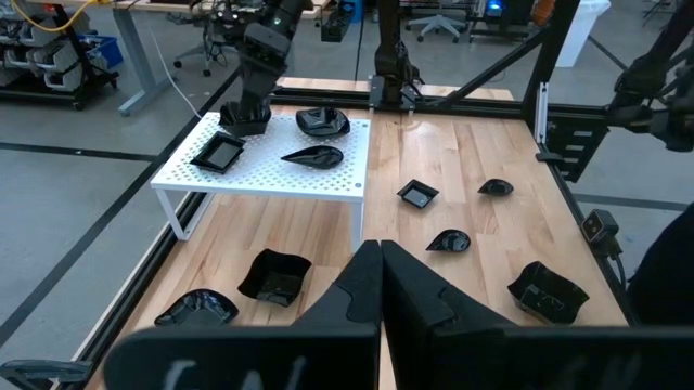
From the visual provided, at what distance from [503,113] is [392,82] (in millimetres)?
309

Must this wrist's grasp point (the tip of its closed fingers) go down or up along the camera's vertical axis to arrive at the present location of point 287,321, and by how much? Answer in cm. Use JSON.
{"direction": "down", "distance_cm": 15.5}

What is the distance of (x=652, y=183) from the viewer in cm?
207.6

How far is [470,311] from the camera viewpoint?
0.208 ft

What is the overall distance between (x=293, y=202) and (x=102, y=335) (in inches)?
14.09

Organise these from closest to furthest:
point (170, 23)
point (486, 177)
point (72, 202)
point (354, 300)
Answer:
point (354, 300) < point (486, 177) < point (72, 202) < point (170, 23)

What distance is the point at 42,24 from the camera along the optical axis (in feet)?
7.852

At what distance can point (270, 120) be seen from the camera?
2.117ft

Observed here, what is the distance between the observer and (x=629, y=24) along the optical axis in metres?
4.176

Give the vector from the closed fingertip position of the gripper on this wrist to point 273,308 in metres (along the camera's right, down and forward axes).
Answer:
(-0.121, 0.141, 0.402)

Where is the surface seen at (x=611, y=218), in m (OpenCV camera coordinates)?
(0.441, 0.034, 0.587)

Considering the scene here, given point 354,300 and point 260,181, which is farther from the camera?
point 260,181

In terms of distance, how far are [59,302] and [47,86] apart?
2088mm

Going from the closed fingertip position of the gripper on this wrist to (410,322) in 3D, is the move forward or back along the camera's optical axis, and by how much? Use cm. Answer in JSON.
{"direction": "back", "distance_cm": 3.9}

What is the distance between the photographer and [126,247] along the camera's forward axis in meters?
1.634

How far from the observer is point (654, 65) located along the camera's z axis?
0.808m

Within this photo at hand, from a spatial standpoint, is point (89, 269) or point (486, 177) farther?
point (89, 269)

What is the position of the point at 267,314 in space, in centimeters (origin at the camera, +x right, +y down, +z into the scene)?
(-11.9, 16.8, 50.4)

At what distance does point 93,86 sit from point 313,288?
10.250 ft

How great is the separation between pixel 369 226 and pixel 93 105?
2.947 metres

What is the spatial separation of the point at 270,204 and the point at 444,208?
13.16 inches

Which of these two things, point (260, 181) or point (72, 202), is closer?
point (260, 181)

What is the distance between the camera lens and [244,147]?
0.579 m

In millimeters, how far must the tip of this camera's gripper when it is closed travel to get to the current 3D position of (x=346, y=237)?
509

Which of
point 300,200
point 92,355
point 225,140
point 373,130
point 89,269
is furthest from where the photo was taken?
point 89,269

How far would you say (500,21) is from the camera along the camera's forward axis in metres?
3.619

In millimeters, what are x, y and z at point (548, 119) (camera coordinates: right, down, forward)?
(518, -206, 911)
